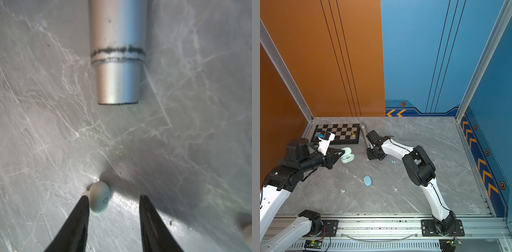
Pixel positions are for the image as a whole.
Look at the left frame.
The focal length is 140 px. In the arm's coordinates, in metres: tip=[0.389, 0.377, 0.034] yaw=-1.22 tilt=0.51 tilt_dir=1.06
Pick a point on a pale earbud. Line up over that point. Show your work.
Pale earbud: pixel (100, 199)
Where the gripper would land: (118, 191)
Offset right in the picture ~ -0.010 m
Offset up in the picture ~ -0.002 m
Picture right, in the arm's axes = (cos(yaw), sin(yaw)) = (cos(-1.22), sin(-1.22)) = (0.344, -0.939)
Picture up, in the arm's axes = (-sin(yaw), cos(yaw)) = (0.939, 0.344)
Move = offset right * picture right + offset up * picture up = -0.010 * (0.344, -0.939) + (-0.002) * (0.939, 0.344) = (-0.005, 0.009) m
New position = tip + move = (0.389, 0.377) + (-0.005, 0.009) = (0.384, 0.386) m
Length of the move = sqrt((-0.005)**2 + 0.009**2) = 0.010 m
Lined up to begin with (within 0.02 m)? 0.010 < 0.02, so yes
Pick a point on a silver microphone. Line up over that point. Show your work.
Silver microphone: pixel (117, 65)
Where the gripper would land: (118, 191)
Offset right in the picture ~ 0.009 m
Offset up in the picture ~ 0.079 m
Picture right, in the arm's axes = (cos(yaw), sin(yaw)) = (cos(-1.22), sin(-1.22)) = (0.344, -0.939)
Picture up, in the arm's axes = (-sin(yaw), cos(yaw)) = (0.939, 0.344)
Move = offset right * picture right + offset up * picture up = 0.009 * (0.344, -0.939) + 0.079 * (0.939, 0.344) = (0.077, 0.019) m
New position = tip + move = (0.389, 0.377) + (0.077, 0.019) = (0.466, 0.396) m
Length of the move = sqrt(0.077**2 + 0.019**2) = 0.079 m
Lined up to begin with (within 0.02 m)? 0.079 >= 0.02, so no
